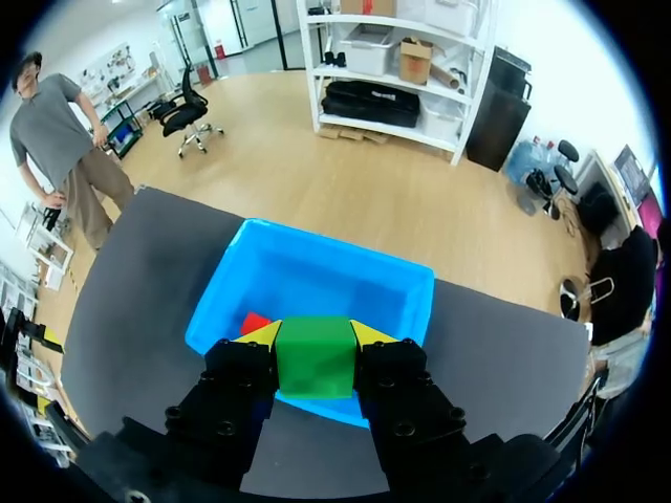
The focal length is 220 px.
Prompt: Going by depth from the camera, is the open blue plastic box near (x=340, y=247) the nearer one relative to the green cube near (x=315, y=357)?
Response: nope

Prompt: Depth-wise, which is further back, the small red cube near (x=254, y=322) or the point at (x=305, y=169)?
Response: the point at (x=305, y=169)

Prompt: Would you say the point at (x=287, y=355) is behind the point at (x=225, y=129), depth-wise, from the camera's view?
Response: nope

